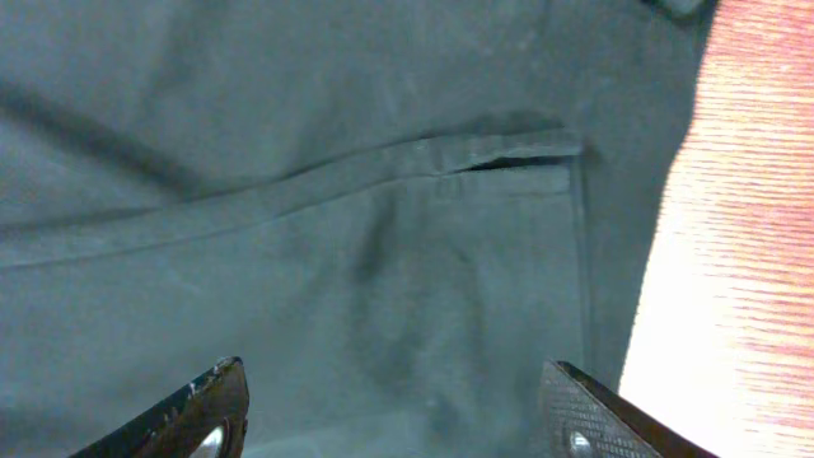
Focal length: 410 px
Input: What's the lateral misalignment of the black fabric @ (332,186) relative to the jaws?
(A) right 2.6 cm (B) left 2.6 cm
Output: B
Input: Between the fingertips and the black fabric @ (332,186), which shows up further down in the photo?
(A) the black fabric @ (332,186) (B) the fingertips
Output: B
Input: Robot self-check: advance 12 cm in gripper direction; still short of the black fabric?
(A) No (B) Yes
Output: A
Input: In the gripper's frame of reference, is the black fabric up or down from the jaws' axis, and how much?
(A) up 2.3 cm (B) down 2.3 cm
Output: A
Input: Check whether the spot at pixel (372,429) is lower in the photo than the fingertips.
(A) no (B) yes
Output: B
